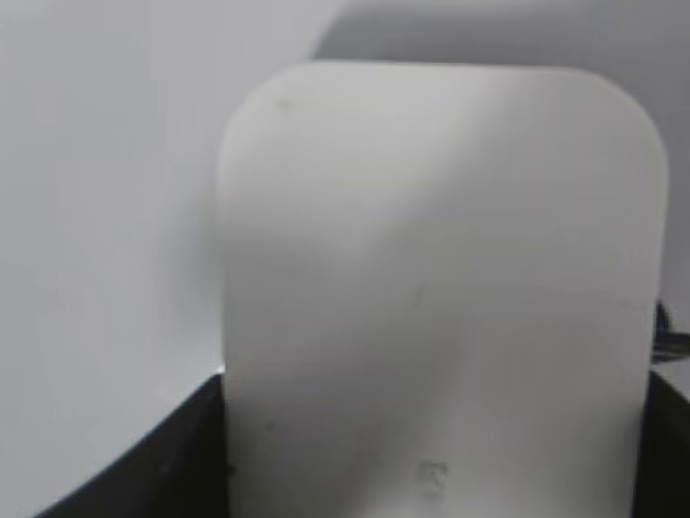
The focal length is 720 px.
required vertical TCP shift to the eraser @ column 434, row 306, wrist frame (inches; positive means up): +1.1
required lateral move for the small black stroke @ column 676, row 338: right
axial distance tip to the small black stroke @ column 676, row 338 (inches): 1.4
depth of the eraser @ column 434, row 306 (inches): 3.8
